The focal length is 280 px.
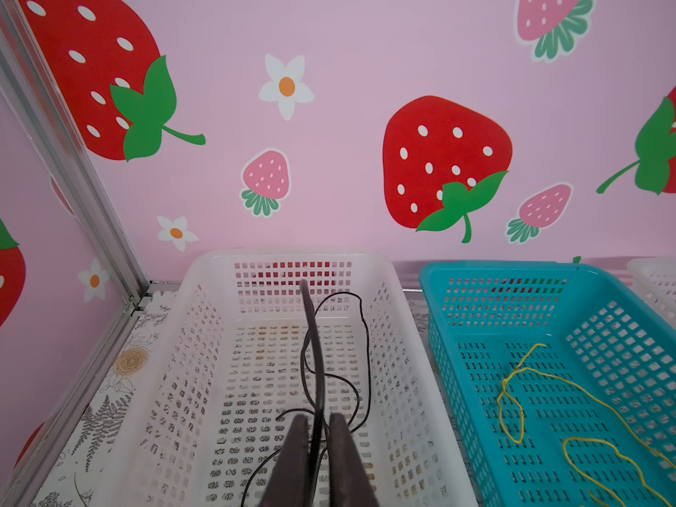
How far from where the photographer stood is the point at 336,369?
367 mm

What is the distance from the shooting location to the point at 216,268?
37.3 cm

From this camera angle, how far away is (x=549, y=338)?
0.437m

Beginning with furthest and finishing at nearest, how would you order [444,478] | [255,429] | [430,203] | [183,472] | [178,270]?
[178,270] → [430,203] → [255,429] → [183,472] → [444,478]

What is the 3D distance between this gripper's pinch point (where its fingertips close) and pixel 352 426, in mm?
260

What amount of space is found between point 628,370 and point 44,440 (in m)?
0.700

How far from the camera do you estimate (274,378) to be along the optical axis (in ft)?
1.160

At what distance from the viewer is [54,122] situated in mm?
318

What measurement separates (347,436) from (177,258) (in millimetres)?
478

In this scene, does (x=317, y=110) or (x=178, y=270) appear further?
(x=178, y=270)

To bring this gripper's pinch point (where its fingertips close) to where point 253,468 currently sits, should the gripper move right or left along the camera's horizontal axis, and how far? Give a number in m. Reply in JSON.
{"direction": "left", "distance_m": 0.081}

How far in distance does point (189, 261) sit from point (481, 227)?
0.481 m

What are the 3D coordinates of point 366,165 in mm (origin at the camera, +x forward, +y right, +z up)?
(394, 37, 110)

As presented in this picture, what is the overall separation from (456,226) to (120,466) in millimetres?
470

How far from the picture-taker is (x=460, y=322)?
42.3 centimetres

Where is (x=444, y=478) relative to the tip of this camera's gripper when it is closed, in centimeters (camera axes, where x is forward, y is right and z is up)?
(12.0, 8.6, -10.3)

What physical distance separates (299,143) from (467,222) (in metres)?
0.277

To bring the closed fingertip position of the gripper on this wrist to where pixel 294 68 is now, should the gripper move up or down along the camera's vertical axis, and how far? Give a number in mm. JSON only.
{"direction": "up", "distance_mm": 249}

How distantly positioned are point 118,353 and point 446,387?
43.8cm

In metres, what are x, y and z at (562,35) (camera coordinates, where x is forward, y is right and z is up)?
(0.323, 0.233, 0.212)

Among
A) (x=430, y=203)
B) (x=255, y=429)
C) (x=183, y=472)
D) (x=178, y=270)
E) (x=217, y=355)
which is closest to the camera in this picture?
(x=183, y=472)

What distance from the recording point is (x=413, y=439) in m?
0.256

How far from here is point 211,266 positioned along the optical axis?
0.368 metres

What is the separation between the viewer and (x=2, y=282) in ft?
0.924

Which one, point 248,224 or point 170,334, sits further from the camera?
point 248,224

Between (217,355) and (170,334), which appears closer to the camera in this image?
(170,334)

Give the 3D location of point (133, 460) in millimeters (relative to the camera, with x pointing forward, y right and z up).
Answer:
(202, -158, -149)
